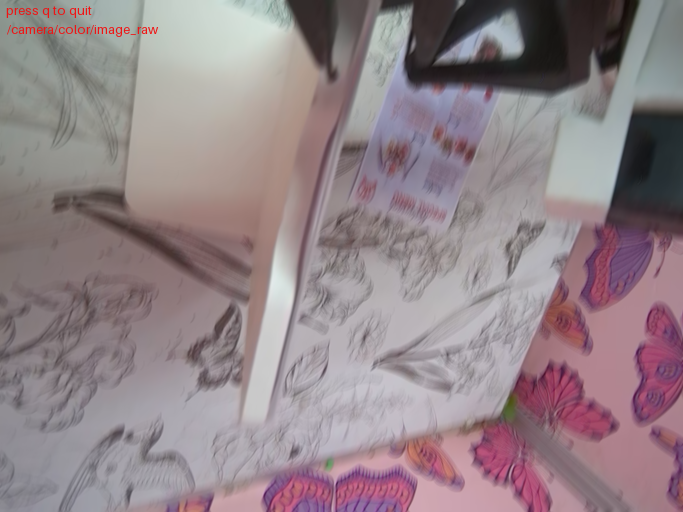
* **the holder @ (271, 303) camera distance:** 11.6 cm.
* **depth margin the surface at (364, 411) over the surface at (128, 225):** 19.9 cm.
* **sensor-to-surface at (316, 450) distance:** 47.6 cm.
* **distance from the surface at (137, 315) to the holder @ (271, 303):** 25.1 cm.
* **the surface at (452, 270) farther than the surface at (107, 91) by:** 21.0 cm.
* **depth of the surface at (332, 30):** 8.3 cm.
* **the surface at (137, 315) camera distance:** 32.0 cm.
